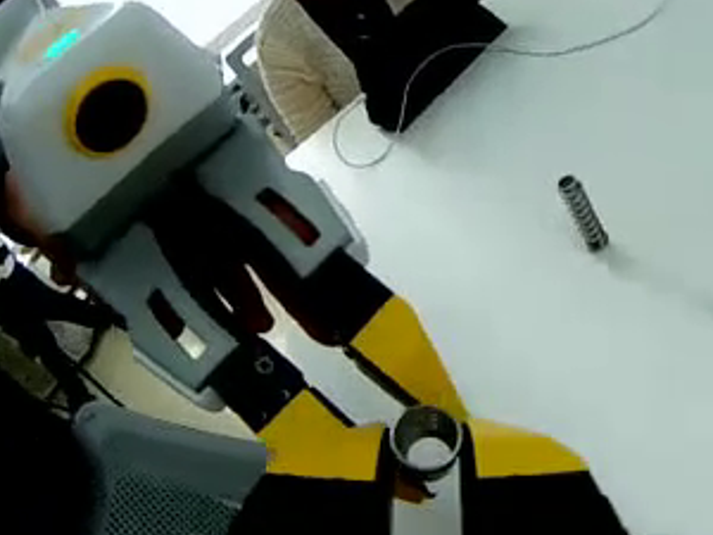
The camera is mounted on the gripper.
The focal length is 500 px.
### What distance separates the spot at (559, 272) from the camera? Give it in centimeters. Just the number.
31

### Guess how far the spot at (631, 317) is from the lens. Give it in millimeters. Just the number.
249

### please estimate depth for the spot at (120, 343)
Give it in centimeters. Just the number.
310

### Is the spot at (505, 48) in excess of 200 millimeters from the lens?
Yes

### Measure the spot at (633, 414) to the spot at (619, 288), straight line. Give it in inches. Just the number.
3

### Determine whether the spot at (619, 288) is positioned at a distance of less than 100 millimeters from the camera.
No

